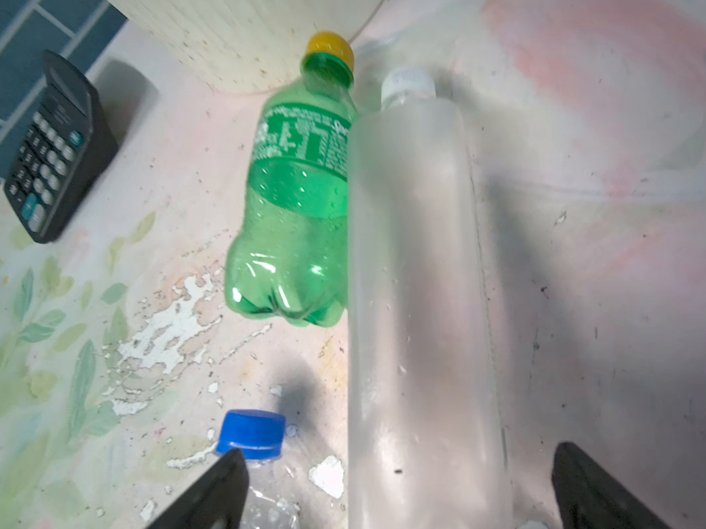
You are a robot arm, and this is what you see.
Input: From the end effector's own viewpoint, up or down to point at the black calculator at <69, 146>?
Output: Up.
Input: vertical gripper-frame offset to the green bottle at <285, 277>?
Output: Up 1.8 cm.
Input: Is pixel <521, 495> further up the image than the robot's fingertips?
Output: No.
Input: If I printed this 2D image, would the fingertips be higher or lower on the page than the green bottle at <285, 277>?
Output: Lower.
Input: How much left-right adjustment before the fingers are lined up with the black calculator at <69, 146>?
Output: Left 28.8 cm.
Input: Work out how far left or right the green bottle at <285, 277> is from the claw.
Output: Left 4.8 cm.
